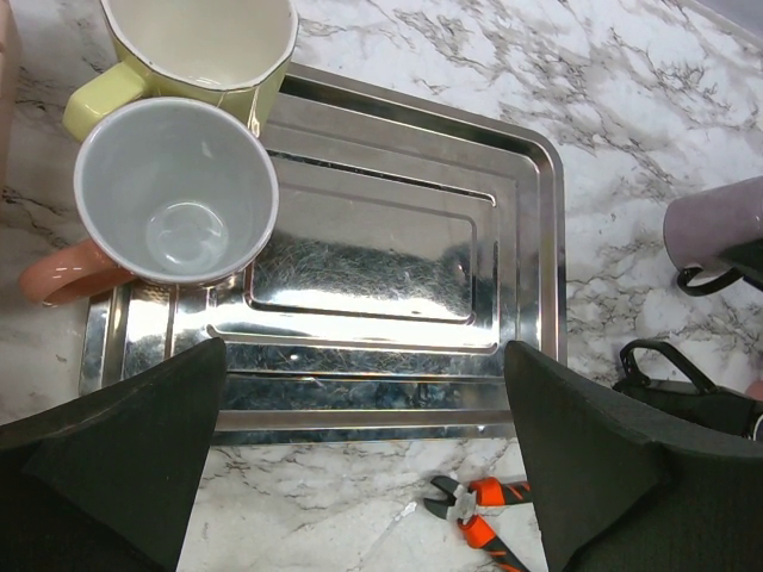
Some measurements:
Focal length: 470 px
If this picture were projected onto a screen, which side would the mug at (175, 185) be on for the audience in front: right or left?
left

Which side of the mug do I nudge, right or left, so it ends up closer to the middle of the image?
left

